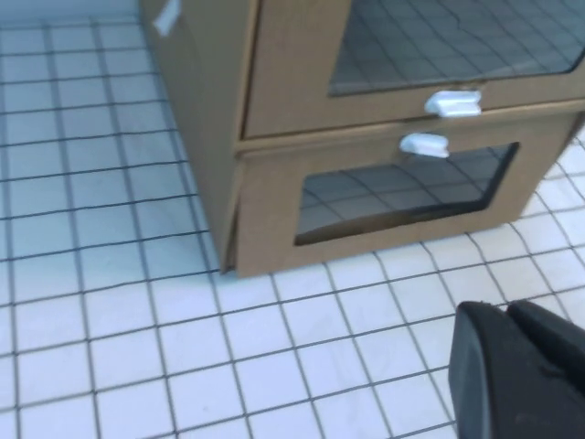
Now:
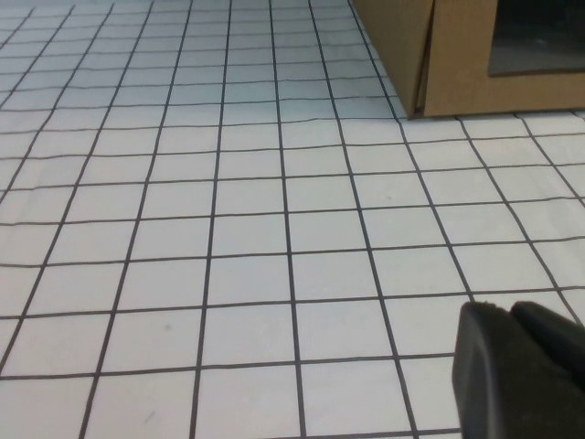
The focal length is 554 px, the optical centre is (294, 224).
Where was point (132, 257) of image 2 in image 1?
out of view
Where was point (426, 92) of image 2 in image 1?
[237, 262]
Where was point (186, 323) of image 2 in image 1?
out of view
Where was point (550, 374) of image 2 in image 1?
on the gripper
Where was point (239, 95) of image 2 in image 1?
[28, 241]
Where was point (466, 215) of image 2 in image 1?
[277, 425]
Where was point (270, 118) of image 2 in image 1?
[69, 284]
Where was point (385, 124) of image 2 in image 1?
[196, 285]
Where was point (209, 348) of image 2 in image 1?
out of view
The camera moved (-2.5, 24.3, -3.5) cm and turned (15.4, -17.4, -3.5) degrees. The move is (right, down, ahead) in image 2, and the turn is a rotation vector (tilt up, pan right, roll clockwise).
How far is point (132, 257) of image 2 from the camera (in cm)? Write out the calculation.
In image 1: out of view, so can't triangulate
Estimated depth: about 33.4 cm
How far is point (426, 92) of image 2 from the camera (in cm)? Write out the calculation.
In image 1: (237, 262)
Lens distortion: small
With the camera's turn undone = (237, 262) rotated by (-15.4, 17.4, 3.5) degrees = (402, 423)
Disparity in y = 423 - 92 = 331 px
Pixels from centre = 423 - 224 = 199 px
Depth = (focal length * move down - pixels from centre * move ahead) / disparity = (554 * 24.3 - 199 * (-3.5)) / 331 = (13462.2 - (-696.5)) / 331 = 14158.7 / 331 = 42.8 cm
